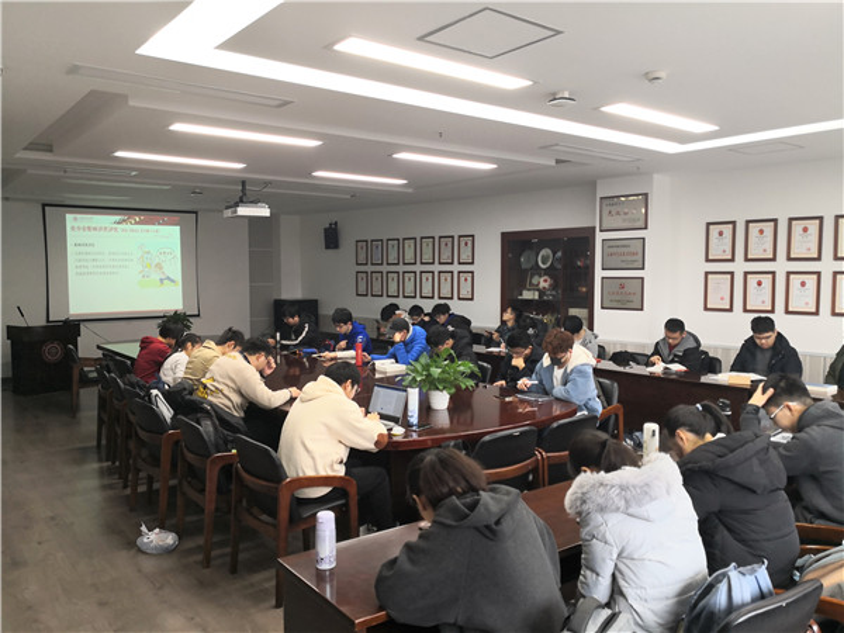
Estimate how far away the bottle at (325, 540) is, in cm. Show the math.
Edges: (325, 509), (325, 571)
True size ≈ 19.2 cm
Size in the image = 571 - 509 = 62 px
Focal length ≈ 660 px
Distance = focal length × true size / size in the image = 660 × 19.2 / 62 = 204.4 cm
